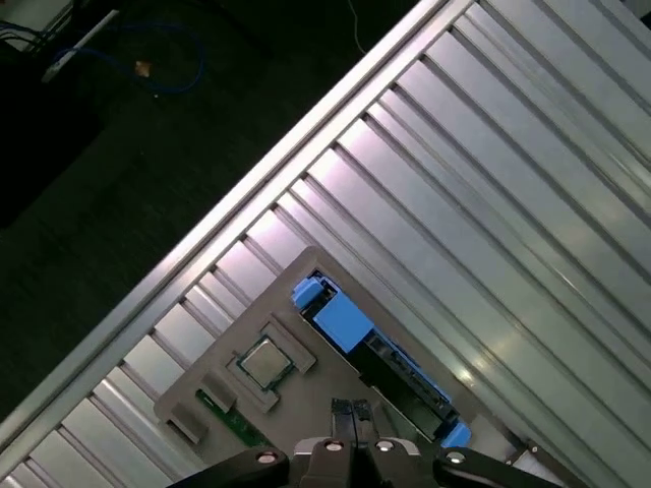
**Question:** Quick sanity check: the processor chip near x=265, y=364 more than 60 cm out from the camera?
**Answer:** No

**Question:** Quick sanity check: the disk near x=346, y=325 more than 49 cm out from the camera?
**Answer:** No

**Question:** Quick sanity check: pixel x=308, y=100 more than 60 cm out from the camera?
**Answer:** Yes

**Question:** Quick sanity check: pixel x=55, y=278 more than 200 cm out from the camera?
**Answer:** No

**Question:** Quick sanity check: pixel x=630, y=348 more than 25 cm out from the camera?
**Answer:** Yes

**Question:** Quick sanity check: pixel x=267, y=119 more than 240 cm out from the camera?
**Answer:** No

